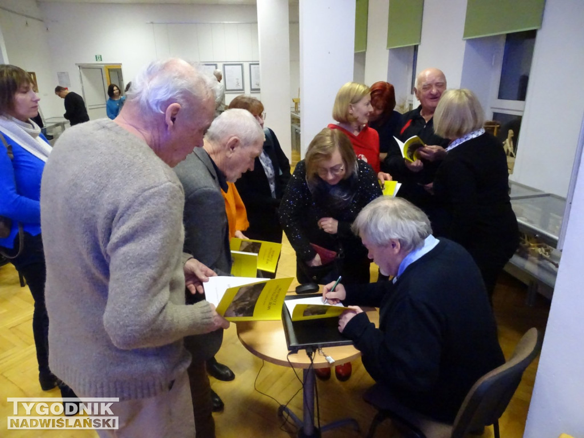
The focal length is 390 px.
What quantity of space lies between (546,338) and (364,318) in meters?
0.60

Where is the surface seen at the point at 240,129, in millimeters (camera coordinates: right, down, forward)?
(-196, -346, 1481)

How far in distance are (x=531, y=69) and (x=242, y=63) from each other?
753 cm

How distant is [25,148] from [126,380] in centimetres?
140

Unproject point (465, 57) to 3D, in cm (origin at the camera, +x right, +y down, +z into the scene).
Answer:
(167, -155, 371)

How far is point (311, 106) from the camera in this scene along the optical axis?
10.5 ft

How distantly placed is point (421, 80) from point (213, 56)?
304 inches

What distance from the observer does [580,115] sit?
2.65 meters

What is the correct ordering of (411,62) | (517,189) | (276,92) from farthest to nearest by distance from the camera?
(276,92), (411,62), (517,189)

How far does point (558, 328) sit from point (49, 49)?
33.8 ft

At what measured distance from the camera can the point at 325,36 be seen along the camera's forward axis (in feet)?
10.1

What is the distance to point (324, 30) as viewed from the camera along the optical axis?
3.06 meters

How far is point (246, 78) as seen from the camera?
948 centimetres

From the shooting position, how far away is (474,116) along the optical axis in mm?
1926

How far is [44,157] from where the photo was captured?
1870mm

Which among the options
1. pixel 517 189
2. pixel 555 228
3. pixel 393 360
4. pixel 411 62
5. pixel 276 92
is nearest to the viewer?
pixel 393 360

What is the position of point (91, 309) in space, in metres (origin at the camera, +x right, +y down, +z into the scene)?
(-0.46, 0.21, 0.88)

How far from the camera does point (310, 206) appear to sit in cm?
204

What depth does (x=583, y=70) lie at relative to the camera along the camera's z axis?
2.60m

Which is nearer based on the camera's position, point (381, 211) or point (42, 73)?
point (381, 211)

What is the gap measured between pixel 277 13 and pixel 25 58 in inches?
192

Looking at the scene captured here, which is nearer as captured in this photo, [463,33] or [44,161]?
[44,161]

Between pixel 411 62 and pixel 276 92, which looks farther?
pixel 276 92
